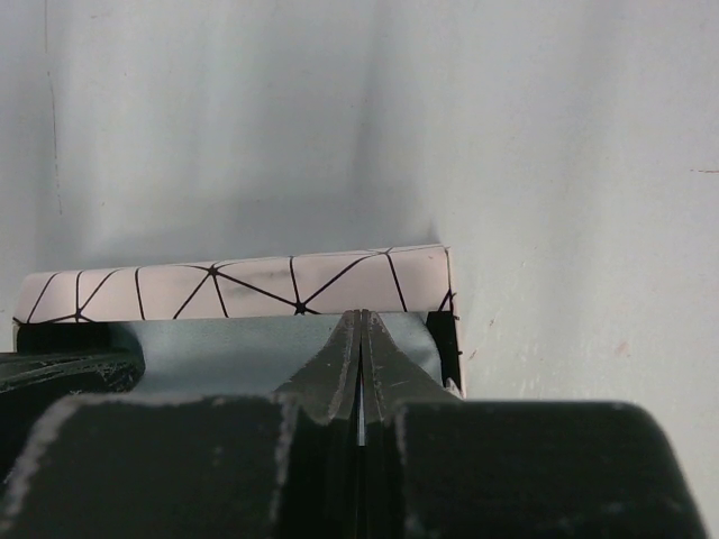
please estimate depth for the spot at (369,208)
Depth: 17.5 centimetres.
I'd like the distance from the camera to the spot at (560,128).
It's roughly 16.4 centimetres from the lens.
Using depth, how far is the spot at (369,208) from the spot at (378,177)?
Somewhere around 1.2 centimetres.
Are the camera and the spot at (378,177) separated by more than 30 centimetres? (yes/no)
No.
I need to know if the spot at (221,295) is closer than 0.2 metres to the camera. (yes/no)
Yes.
